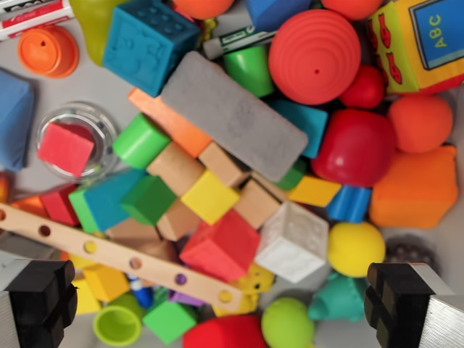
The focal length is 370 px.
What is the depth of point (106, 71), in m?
0.377
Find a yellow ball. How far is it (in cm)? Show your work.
Position in the image: (354, 249)
Edges: (356, 223), (356, 277)
Apparent size = 277 - 223 = 54 px
Physical size ≈ 5.8 cm
Distance from the camera = focal length × physical size / apparent size = 370 × 5.8 / 54 = 39.7 cm
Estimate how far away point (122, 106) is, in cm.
38.8
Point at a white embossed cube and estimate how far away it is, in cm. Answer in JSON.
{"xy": [293, 242], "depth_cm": 35.9}
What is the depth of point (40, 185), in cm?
41.2
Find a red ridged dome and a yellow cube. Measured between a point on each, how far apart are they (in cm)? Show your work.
Red ridged dome: pixel (314, 56), depth ≈ 29.8 cm
Yellow cube: pixel (209, 196), depth ≈ 37.2 cm
Gap in the image plane ≈ 14.9 cm
Depth gap = 37.2 - 29.8 = 7.4 cm
Straight-line distance = √(gap in the image plane² + depth gap²) = √(14.9² + 7.4²) = 16.6 cm
